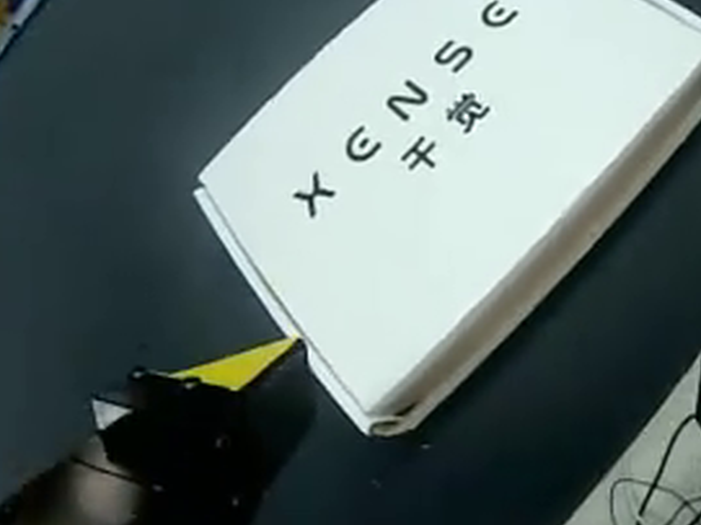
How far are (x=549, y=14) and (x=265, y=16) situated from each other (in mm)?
210

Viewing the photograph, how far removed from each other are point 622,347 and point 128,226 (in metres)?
0.294

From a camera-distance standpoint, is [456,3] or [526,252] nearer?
[526,252]

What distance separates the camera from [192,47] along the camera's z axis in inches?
14.27

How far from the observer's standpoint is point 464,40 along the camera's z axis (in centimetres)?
20.6

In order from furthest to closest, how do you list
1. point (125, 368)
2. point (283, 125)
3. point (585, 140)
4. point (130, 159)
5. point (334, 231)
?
1. point (130, 159)
2. point (125, 368)
3. point (283, 125)
4. point (334, 231)
5. point (585, 140)

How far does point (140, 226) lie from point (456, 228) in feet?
0.737

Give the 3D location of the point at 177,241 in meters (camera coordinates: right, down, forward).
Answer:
(-0.103, -0.009, 0.312)

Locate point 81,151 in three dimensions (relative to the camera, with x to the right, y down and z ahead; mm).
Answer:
(-219, -75, 392)

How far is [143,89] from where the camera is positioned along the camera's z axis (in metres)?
0.375

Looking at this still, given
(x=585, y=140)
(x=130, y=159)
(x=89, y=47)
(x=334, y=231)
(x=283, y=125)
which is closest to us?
(x=585, y=140)

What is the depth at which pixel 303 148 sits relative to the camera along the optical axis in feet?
0.736

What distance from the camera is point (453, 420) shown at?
0.708 ft

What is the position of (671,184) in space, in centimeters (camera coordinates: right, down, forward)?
(13.2, -2.9, 19.6)

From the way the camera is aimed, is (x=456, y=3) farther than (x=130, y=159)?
No

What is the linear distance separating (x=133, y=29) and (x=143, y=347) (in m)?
0.270

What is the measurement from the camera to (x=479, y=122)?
0.193m

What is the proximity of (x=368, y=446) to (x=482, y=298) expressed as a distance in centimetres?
9.4

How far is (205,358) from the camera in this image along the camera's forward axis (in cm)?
28.1

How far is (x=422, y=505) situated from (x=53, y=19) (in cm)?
60.1

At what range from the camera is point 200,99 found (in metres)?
0.340

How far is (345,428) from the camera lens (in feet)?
0.776

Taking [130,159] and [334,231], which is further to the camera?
[130,159]
